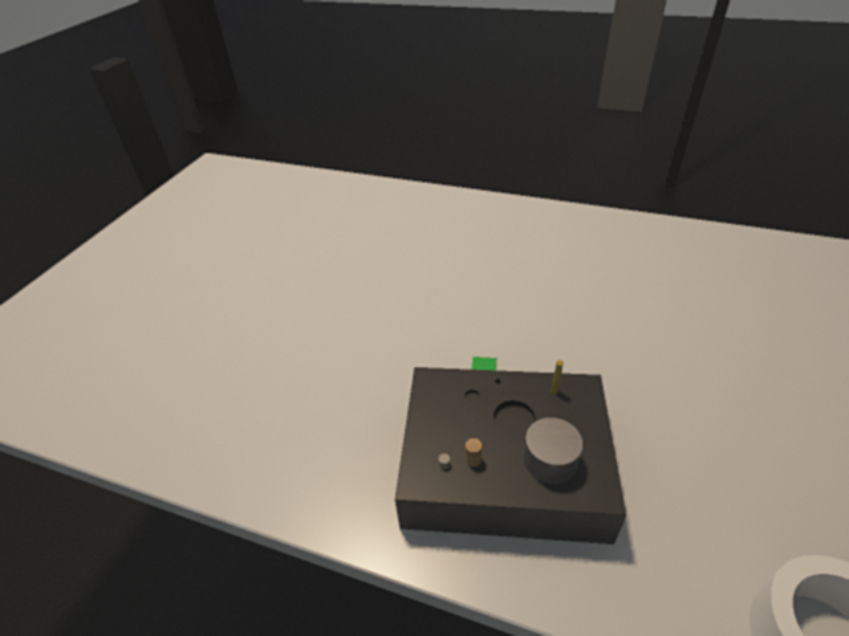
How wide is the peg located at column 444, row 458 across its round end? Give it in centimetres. 1.0cm
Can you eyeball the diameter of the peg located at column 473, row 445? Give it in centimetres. 1.5cm
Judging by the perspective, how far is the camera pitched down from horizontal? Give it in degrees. 43°
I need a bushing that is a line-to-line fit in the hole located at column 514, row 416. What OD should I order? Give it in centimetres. 4.3cm
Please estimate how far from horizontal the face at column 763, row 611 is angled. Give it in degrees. 90°
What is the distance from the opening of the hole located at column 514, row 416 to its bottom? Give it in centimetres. 0.8cm
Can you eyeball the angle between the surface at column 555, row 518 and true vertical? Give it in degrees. 0°
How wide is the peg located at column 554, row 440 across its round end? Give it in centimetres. 5.1cm
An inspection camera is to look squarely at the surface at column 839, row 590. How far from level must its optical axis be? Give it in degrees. 0°
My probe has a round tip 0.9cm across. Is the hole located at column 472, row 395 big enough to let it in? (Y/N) Y
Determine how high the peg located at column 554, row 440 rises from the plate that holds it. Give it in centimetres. 3.3cm
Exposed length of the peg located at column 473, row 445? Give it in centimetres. 2.5cm
